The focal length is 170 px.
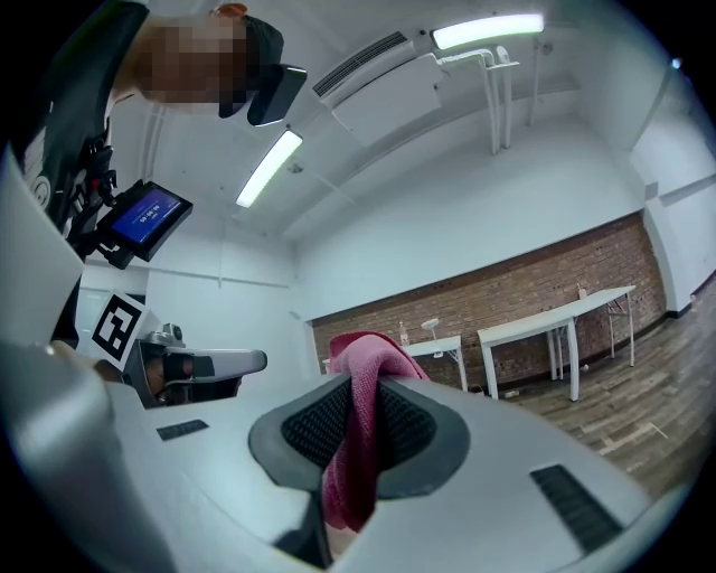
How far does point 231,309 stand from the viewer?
2154mm

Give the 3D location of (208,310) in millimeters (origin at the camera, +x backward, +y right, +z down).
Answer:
(-1887, -2145, 259)

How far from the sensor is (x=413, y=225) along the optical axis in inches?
82.21

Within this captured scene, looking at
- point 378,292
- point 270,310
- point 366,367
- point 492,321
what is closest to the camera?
point 366,367

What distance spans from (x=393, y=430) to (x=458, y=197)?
2.42 metres

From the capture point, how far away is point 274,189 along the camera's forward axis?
7.165 ft

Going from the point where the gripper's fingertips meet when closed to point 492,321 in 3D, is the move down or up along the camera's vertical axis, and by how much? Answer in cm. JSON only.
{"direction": "down", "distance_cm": 27.9}

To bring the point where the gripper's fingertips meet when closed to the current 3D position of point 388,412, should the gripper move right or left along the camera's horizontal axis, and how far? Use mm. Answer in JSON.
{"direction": "right", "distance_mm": 23}

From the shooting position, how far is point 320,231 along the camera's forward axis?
3.04 m

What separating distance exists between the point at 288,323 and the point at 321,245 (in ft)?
5.11

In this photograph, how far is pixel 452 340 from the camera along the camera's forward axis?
1.62 meters

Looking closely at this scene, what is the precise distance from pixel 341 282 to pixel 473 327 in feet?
6.39

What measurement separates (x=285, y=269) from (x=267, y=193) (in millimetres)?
1423

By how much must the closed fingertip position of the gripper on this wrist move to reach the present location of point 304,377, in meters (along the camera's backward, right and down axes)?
(-2.696, -1.021, 1.510)

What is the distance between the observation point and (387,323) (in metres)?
2.33

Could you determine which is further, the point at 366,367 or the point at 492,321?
the point at 492,321

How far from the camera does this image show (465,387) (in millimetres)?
1349

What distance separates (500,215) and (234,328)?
3.79 m

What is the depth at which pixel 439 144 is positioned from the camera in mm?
1745

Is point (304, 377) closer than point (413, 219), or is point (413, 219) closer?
point (413, 219)

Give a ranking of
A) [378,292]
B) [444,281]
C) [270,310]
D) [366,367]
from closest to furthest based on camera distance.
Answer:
1. [366,367]
2. [444,281]
3. [378,292]
4. [270,310]

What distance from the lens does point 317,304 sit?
9.603ft

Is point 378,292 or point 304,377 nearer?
point 378,292

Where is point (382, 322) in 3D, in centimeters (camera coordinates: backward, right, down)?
(-237.6, 29.9, 44.1)

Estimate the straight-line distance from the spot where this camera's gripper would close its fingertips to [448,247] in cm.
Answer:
209.6

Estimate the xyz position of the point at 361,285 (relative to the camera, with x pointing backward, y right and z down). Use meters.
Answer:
(-2.448, 0.011, -0.090)

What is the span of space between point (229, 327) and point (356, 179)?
2.87m
